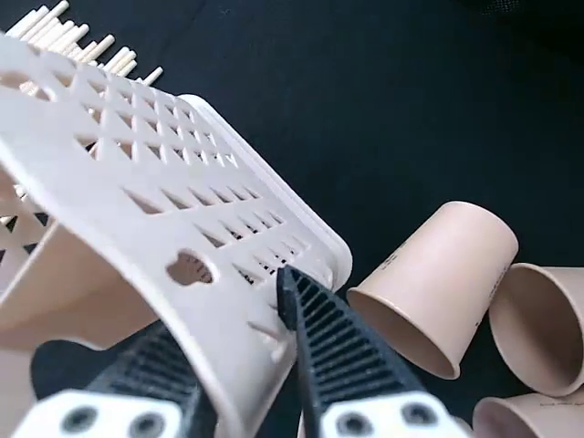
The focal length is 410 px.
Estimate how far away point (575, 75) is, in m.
0.308
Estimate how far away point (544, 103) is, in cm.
30.4
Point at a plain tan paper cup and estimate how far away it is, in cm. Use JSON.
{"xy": [536, 309], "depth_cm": 27.1}
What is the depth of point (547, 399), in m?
0.236
